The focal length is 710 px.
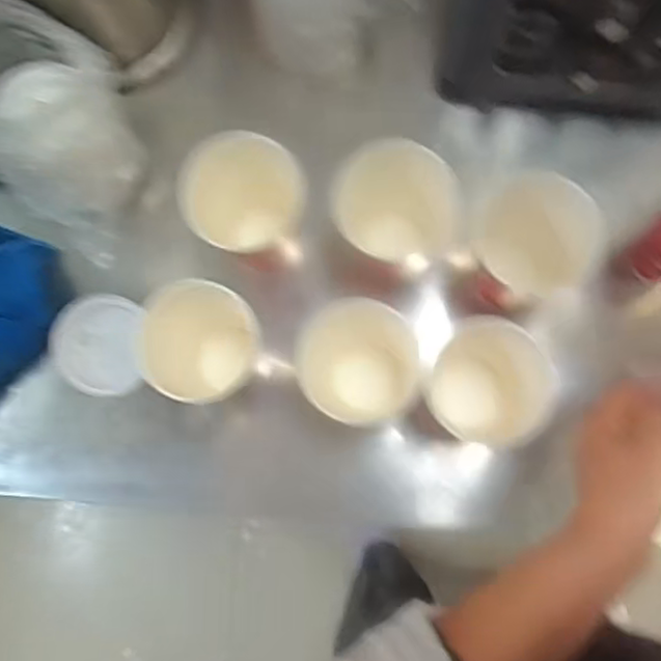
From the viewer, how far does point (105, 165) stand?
563 millimetres

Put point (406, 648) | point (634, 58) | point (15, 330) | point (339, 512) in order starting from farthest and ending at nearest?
point (339, 512)
point (15, 330)
point (634, 58)
point (406, 648)

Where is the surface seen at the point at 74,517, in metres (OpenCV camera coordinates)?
(-0.546, 0.399, 1.488)

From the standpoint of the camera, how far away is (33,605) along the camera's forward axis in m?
1.495

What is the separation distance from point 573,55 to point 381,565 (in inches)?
36.15

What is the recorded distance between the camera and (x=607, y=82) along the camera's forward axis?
563 mm

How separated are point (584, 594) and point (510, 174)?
41.9 centimetres

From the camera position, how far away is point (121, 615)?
1449mm

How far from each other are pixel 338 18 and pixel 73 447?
0.415 metres

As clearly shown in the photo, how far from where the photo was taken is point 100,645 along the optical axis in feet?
4.784

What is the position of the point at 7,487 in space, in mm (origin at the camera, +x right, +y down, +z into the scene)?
(-284, 138, 616)

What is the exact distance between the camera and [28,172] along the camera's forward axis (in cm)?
53.9

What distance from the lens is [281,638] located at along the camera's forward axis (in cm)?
136.0

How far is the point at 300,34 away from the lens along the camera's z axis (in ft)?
1.910

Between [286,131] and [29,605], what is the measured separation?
4.145 feet

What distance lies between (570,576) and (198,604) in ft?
3.966

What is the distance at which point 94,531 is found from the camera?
1476 mm

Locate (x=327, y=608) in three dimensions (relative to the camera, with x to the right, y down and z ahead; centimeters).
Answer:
(-0.6, 54.4, 135.2)

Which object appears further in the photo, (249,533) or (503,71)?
(249,533)

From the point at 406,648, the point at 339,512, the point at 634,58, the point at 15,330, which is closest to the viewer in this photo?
the point at 406,648

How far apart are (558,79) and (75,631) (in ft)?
4.711

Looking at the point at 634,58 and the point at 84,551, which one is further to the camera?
the point at 84,551

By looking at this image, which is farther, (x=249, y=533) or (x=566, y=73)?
(x=249, y=533)
